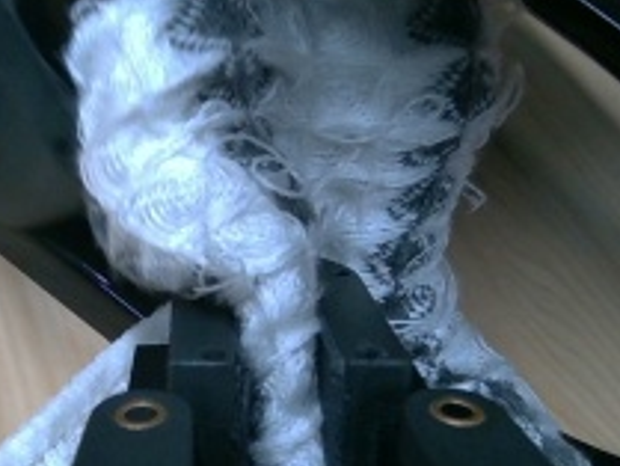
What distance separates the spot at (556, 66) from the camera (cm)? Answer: 26.0 centimeters.
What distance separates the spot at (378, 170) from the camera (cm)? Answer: 10.4 centimeters.
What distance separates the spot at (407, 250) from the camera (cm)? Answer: 10.5 centimeters.
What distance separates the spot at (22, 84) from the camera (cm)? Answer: 9.9 centimeters.
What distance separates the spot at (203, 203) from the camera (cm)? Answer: 8.5 centimeters.
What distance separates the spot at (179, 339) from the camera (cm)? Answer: 7.8 centimeters.
